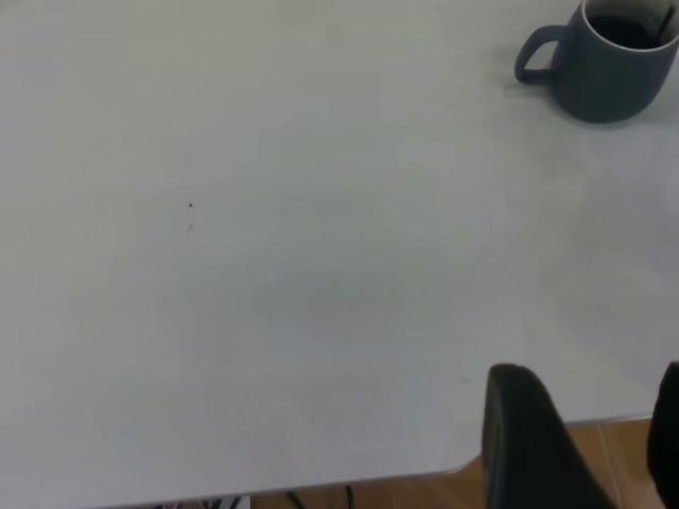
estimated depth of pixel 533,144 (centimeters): 56.3
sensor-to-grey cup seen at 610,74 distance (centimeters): 52.3
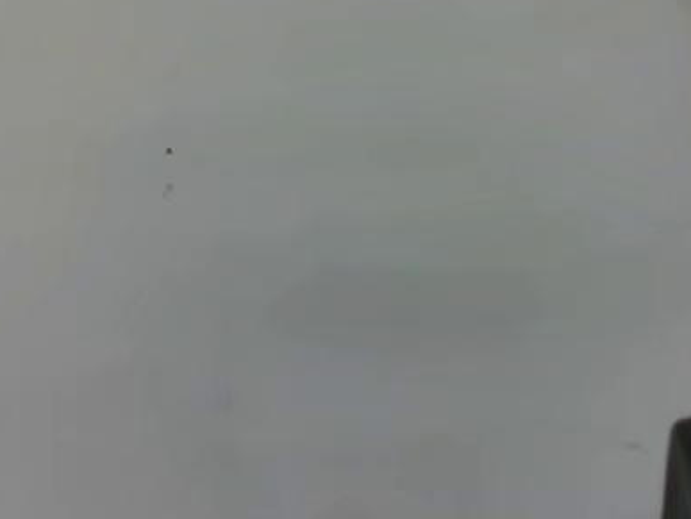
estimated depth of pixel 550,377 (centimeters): 48.6
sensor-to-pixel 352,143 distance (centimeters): 54.6
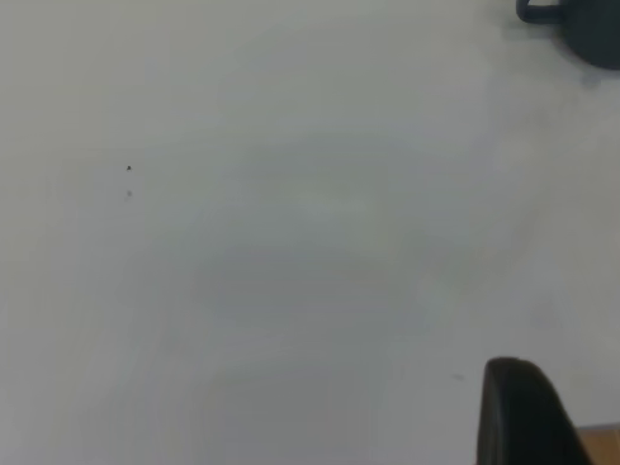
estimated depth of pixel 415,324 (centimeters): 49.1
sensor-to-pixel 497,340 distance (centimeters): 48.5
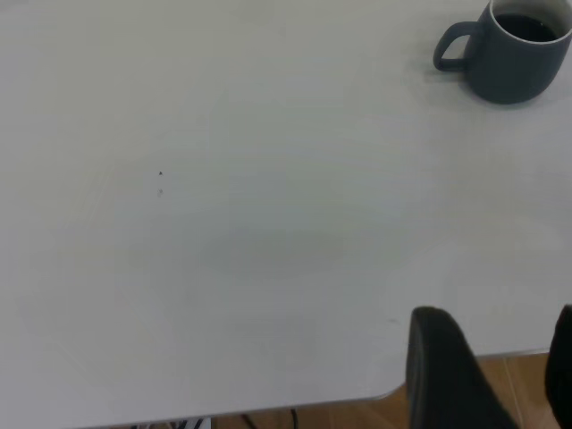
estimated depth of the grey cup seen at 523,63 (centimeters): 52.0
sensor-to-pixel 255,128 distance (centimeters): 56.7
